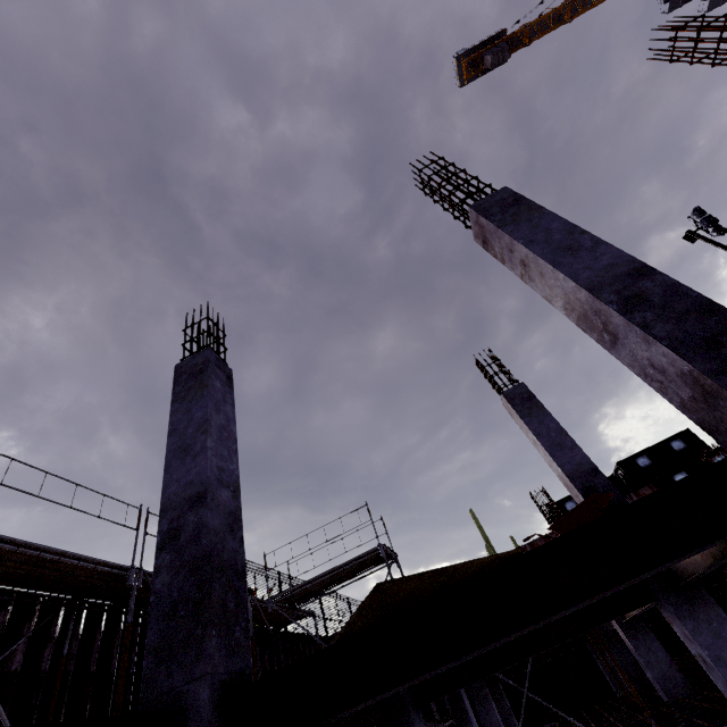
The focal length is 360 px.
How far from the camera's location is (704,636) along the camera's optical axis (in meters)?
5.29

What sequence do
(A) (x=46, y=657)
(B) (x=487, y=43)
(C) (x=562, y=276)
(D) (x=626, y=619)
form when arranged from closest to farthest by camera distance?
(C) (x=562, y=276) < (A) (x=46, y=657) < (D) (x=626, y=619) < (B) (x=487, y=43)

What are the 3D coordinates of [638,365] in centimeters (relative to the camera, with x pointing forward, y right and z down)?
(343, 260, 2)

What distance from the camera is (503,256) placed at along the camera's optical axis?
4992 mm

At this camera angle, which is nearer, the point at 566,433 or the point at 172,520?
the point at 172,520

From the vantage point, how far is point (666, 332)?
10.1 feet

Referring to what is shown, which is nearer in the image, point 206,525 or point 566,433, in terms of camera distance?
point 206,525

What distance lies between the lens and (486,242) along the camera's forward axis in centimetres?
530

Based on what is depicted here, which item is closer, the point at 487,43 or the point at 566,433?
the point at 566,433

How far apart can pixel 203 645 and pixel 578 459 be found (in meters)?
7.15

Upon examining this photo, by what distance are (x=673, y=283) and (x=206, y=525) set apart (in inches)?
196

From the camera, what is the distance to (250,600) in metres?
10.3

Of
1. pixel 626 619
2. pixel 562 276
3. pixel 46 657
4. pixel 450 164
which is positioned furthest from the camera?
pixel 626 619

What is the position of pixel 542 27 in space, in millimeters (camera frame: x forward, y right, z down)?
(44406, 21856, -41006)

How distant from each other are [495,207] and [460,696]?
1182 cm

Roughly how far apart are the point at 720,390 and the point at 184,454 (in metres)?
5.11

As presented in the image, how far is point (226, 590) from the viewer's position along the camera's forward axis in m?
3.40

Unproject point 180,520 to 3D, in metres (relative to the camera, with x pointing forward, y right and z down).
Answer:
(3.74, -1.89, 1.62)

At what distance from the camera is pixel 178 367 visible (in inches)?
217

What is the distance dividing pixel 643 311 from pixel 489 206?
2646 millimetres

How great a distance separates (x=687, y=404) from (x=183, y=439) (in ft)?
17.1

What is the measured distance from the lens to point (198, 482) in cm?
397

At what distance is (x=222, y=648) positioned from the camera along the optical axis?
119 inches
